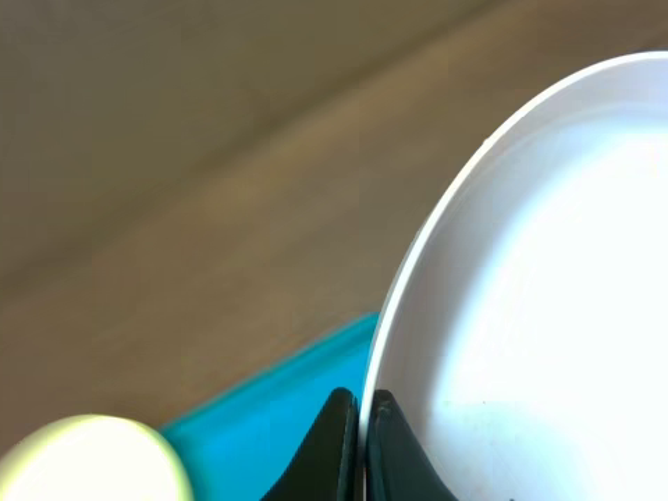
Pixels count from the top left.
> From the camera, how far is the white plate at pixel (582, 306)?
116 millimetres
> Please identify which of the spot at (124, 259) and the spot at (618, 344) is nearest the camera.
the spot at (618, 344)
> How far is the spot at (345, 362) from the white plate at pixel (582, 306)?
248 millimetres
> Estimate the distance between the camera and the spot at (345, 362).
346 millimetres
> Depth order question: does the spot at (395, 181) come after the spot at (280, 159) going away from the camera?
nope
> Let me know the depth of the spot at (517, 54).
450 millimetres
> How far back from the lens is the spot at (74, 86)?
427 millimetres
> How far is the spot at (517, 54) located from the spot at (618, 344)?
417 millimetres
